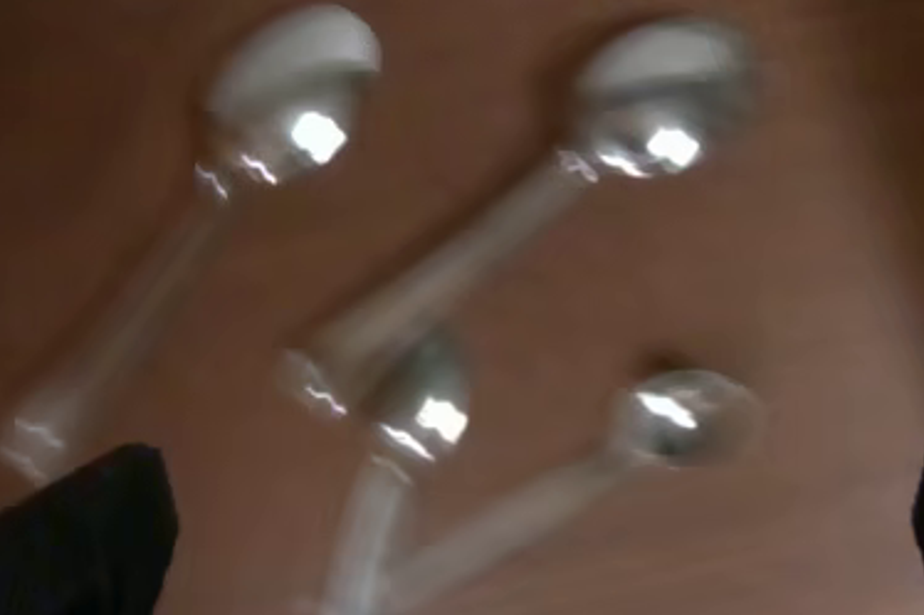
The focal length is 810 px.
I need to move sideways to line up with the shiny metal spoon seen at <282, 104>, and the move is 8.9 centimeters left.
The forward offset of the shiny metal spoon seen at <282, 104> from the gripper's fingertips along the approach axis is 18.3 centimeters.
